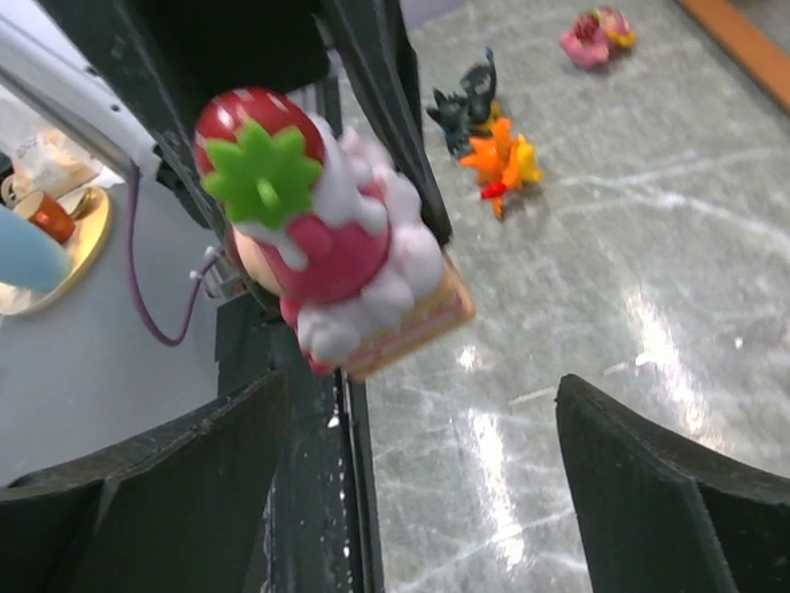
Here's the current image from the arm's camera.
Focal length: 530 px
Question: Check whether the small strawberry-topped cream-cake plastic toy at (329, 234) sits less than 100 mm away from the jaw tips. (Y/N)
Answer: Y

